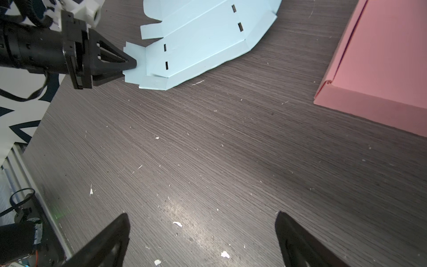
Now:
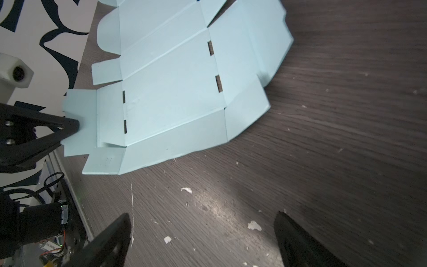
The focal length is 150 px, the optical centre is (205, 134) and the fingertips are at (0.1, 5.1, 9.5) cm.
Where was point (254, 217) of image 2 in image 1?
[226, 248]
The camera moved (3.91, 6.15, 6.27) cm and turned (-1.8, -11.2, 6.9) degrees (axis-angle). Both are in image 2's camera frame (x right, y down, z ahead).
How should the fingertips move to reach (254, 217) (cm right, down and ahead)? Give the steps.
Match in image 1: (226, 248)
Lens distortion: small, but non-square pixels can throw off triangulation
Depth by eye ≈ 12.6 cm
Right of the camera ≈ 4.1 cm
Down from the camera ≈ 6.5 cm
Offset = (right, down, depth) − fingertips = (4.1, 6.5, 12.6) − (0.1, 5.1, 9.5) = (4.0, 1.4, 3.1) cm
Is that point where the fingertips would close? no
